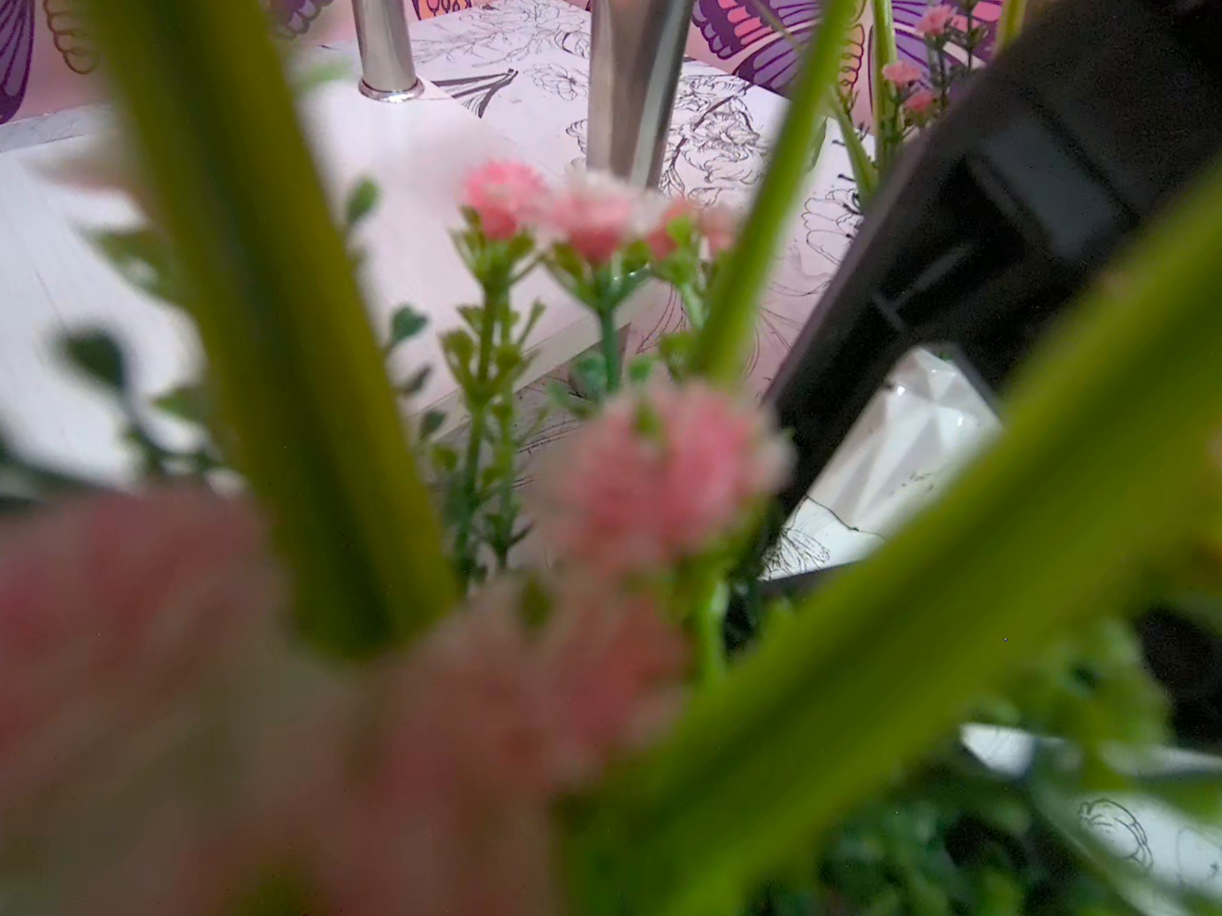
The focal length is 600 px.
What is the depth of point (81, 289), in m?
0.183
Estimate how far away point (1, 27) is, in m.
0.350
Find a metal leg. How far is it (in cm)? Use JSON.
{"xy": [639, 23], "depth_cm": 17.0}
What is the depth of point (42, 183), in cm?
21.2
